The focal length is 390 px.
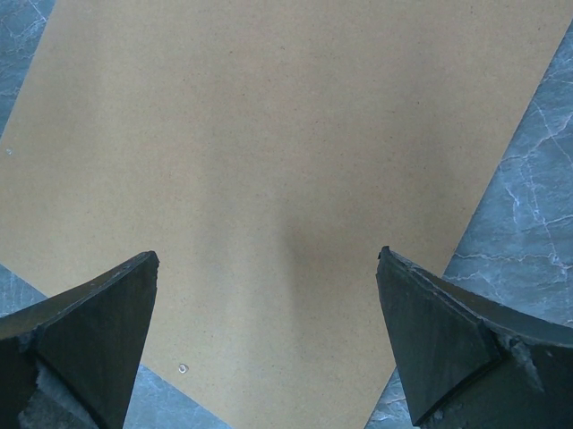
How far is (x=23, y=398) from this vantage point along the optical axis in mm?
66

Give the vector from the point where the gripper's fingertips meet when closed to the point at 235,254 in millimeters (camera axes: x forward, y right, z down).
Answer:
(74, -21, 6)

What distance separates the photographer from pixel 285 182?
21.8cm

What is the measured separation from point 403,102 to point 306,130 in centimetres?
5.3

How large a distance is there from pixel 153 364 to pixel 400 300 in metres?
0.17

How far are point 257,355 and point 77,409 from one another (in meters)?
0.14

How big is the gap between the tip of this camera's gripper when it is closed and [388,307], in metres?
0.05

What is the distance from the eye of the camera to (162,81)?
0.24 metres

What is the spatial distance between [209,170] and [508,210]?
160mm

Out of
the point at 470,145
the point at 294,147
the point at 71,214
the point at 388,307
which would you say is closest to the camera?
the point at 388,307

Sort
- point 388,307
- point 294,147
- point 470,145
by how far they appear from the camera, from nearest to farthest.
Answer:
point 388,307 → point 470,145 → point 294,147

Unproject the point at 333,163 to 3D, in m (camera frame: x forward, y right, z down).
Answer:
(0.212, 0.025, -0.028)

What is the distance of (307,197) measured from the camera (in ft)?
0.70

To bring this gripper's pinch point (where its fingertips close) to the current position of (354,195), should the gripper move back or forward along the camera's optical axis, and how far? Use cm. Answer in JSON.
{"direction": "forward", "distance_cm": 5.9}

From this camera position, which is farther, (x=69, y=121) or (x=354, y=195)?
(x=69, y=121)

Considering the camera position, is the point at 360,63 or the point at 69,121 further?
the point at 69,121

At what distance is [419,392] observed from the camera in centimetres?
10.9

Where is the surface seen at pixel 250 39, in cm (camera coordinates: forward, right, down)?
(22.9, -2.2, -10.4)

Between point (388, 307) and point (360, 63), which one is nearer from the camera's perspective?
point (388, 307)

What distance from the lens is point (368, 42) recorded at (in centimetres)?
21.1

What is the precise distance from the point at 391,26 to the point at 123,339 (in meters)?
0.20

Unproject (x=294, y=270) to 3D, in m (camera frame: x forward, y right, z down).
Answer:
(0.214, 0.004, 0.031)

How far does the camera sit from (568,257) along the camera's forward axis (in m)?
0.18

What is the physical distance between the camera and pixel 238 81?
9.03 inches

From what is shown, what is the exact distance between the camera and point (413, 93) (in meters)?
0.20

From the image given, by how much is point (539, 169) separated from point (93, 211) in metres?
0.26

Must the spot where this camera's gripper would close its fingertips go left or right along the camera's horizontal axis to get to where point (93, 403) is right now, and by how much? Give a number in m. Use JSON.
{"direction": "left", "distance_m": 0.040}
